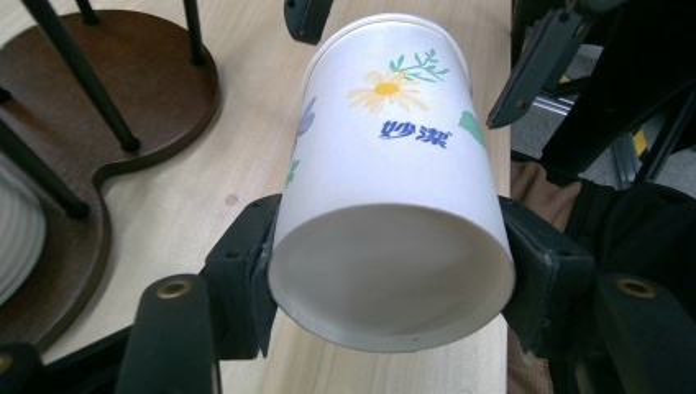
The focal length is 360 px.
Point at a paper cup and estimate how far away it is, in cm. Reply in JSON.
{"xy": [393, 271], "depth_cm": 6.9}
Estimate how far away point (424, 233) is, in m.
0.06
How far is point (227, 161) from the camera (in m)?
0.19
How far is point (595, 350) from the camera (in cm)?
6.1
